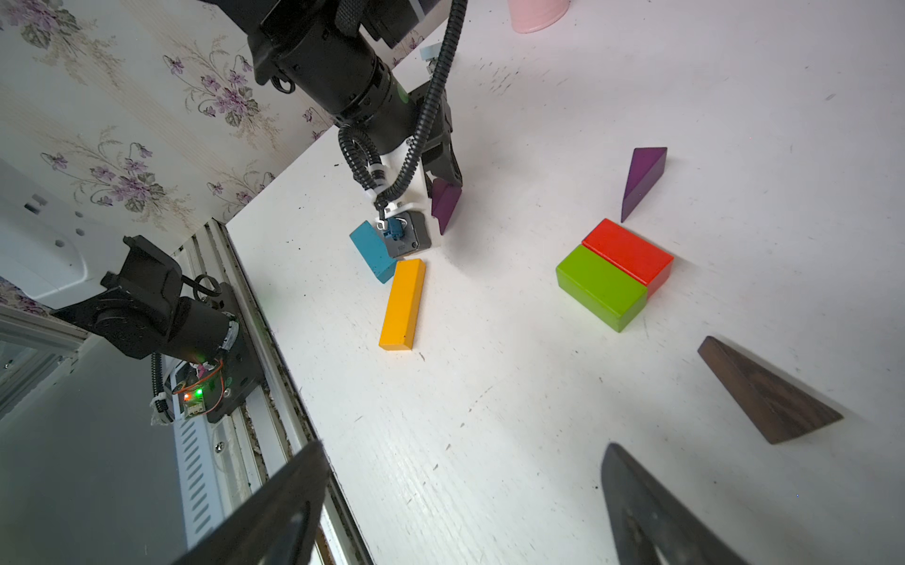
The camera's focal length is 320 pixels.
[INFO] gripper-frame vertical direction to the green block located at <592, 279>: Down.
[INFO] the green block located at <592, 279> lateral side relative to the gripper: Right.
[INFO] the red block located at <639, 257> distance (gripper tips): 21.0 centimetres.
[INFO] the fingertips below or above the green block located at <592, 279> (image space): Below.
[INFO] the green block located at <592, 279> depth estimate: 24.5 centimetres.
